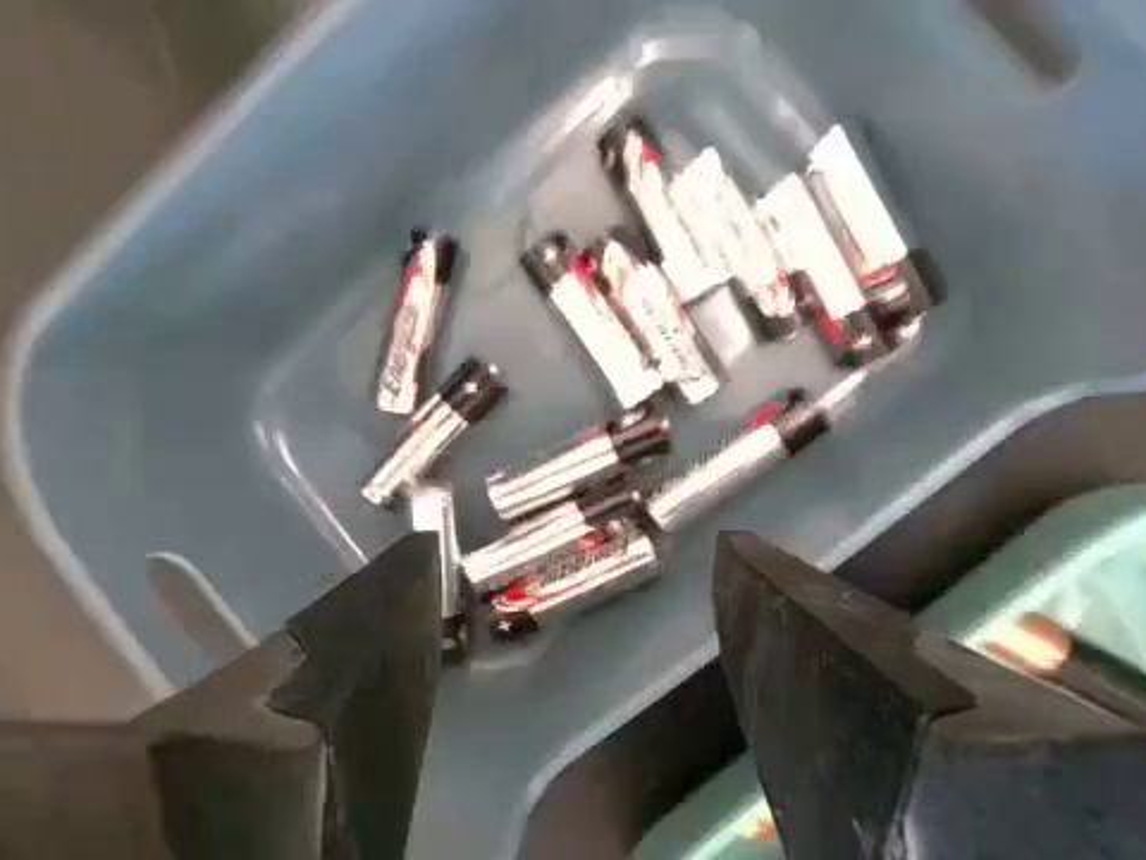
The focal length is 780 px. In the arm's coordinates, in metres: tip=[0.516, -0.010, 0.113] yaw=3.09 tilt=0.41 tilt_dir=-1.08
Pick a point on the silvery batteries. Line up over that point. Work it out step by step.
Silvery batteries: at (636, 455)
Where the gripper would land: (607, 509)
Error right in the image: about 0.006 m
Error up in the image: about 0.012 m
Image right, in the arm's axes = (cos(yaw), sin(yaw)) = (cos(3.09), sin(3.09)) = (-0.999, 0.052)
Image up, in the arm's axes = (-sin(yaw), cos(yaw)) = (-0.052, -0.999)
Move = error right * image right + error up * image up = 0.006 * (-0.999, 0.052) + 0.012 * (-0.052, -0.999) = (-0.007, -0.012) m
Target = tip + move = (0.516, -0.010) + (-0.007, -0.012) = (0.509, -0.022) m
Distance to move = sqrt((-0.007)^2 + (-0.012)^2) = 0.014 m
Lined up before moving (within 0.02 m)? 0.014 < 0.02, so yes
